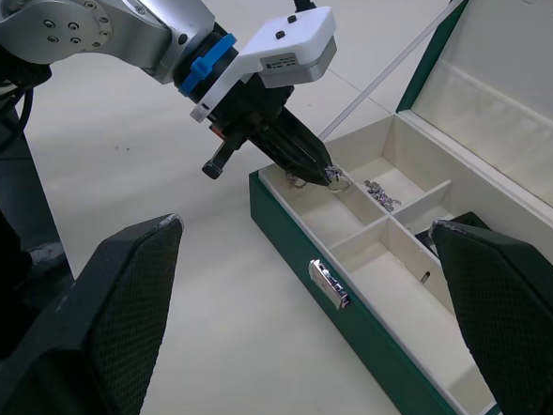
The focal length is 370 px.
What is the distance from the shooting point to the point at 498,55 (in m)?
0.298

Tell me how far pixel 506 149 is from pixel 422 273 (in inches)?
5.10

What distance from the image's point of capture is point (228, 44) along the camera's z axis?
0.240 metres

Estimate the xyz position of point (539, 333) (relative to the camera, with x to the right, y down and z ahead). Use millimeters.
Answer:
(46, 22, 64)

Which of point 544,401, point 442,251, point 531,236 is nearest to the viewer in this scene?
point 544,401

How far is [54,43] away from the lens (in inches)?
8.68

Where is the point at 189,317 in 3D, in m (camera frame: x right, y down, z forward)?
(-0.067, 0.084, 0.283)

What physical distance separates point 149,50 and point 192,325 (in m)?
0.197

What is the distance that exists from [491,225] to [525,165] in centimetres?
5.7

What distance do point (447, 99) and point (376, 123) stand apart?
2.66 inches

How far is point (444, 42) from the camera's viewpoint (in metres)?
0.328

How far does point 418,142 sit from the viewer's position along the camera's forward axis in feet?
1.145

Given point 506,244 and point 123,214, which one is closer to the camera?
point 506,244

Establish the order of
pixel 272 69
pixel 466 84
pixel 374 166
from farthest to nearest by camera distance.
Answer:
pixel 374 166
pixel 466 84
pixel 272 69

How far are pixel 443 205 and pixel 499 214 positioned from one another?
5.4 centimetres

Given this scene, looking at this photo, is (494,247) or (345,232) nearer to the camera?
(494,247)

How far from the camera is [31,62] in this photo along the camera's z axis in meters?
0.229

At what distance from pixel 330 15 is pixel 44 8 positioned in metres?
0.160

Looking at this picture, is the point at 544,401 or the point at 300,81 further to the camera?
the point at 300,81

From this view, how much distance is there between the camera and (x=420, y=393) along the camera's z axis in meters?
0.211

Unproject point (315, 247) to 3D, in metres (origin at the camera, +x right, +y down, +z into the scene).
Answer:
(0.028, 0.028, 0.260)

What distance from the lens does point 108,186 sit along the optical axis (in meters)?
0.370

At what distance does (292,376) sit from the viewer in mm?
258
